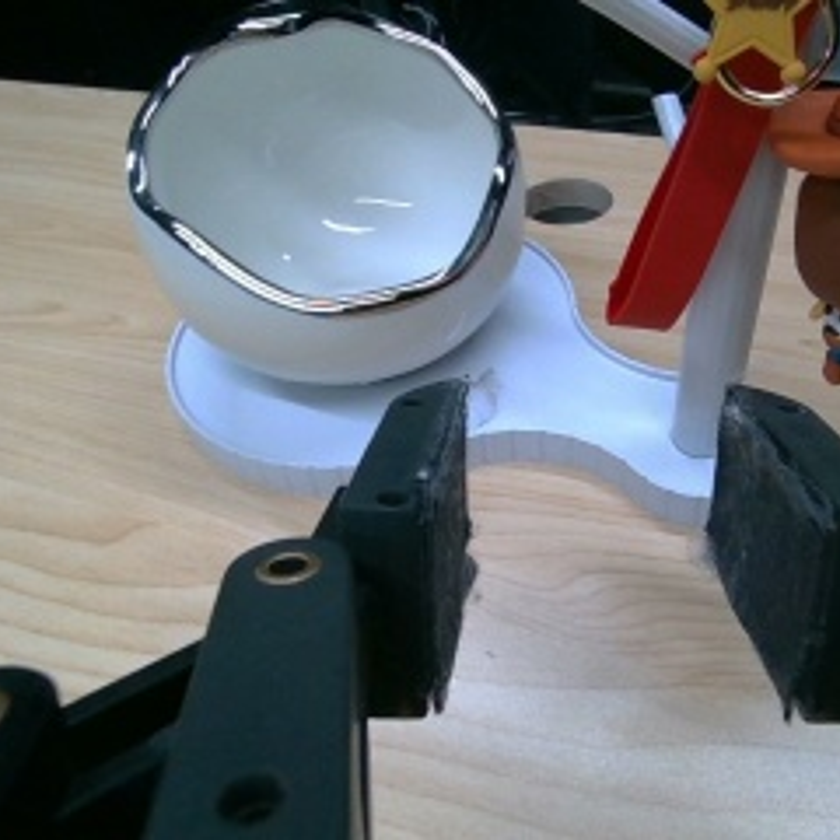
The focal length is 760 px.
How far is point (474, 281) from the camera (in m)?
0.247
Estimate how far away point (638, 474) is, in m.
0.248
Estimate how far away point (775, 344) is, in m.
0.309
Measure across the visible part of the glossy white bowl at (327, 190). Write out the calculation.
True size: about 12.9 cm
Edge pixels: (171, 300), (486, 91)
Size in the image = sqrt((486 - 171)^2 + (300 - 91)^2) = 378 px
